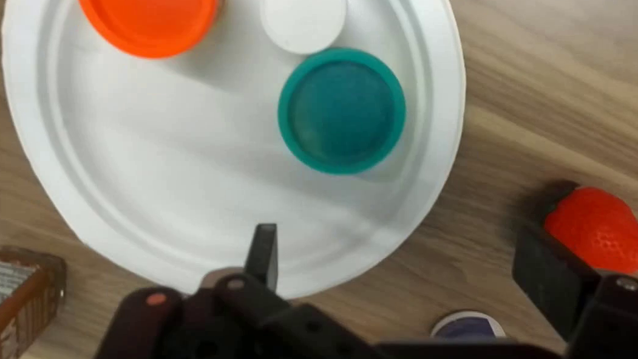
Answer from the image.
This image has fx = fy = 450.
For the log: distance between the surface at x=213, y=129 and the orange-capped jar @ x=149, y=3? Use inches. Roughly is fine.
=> 3 in
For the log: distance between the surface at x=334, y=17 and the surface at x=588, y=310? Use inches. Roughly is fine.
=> 5 in
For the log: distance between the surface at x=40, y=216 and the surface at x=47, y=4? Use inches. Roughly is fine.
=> 5 in
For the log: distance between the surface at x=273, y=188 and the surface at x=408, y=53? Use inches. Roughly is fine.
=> 4 in
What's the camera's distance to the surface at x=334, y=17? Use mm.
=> 163 mm
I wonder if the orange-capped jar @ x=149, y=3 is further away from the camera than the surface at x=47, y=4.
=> no
